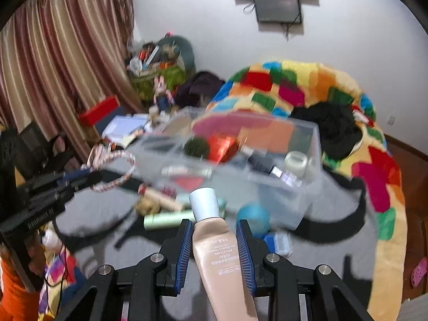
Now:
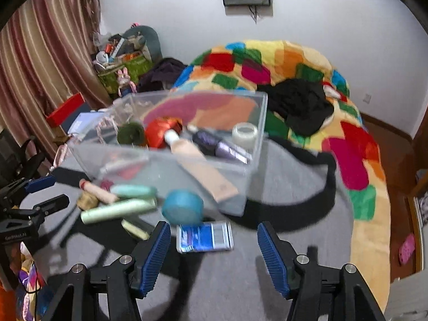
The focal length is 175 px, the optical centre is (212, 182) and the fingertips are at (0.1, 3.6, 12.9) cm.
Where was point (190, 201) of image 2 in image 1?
[261, 215]
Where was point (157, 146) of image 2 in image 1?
[217, 162]
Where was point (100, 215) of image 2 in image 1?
[166, 221]
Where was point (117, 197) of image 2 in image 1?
[182, 206]
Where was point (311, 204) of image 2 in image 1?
[347, 222]
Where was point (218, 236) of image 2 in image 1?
[280, 244]
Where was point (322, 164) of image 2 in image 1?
[357, 188]
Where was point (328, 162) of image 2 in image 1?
[361, 187]
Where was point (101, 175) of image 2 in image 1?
[162, 183]
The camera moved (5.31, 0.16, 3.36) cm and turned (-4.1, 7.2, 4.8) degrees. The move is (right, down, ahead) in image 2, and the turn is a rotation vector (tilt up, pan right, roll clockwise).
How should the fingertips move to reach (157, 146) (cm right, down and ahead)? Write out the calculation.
In image 1: (217, 162)
Lens distortion: too large to triangulate
Estimated depth ~ 25.4 cm
Right of the camera ~ -8.4 cm
Down from the camera ~ -5.4 cm
From the fingertips = (right, down, depth) - fingertips = (-8.4, -5.4, 25.4) - (0.1, 3.6, 12.9) = (-8.5, -9.0, 12.5) cm
Between the fingers? no
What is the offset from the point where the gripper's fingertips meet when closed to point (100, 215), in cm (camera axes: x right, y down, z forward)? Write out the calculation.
In image 1: (166, 221)
Lens distortion: too large to triangulate
Estimated depth ~ 17.7 cm
Right of the camera ~ -13.5 cm
Down from the camera ~ 4.0 cm
From the fingertips = (right, down, depth) - fingertips = (-13.5, 4.0, 17.7) - (0.1, 3.6, 12.9) = (-13.6, 0.4, 4.8) cm
Between the fingers? no
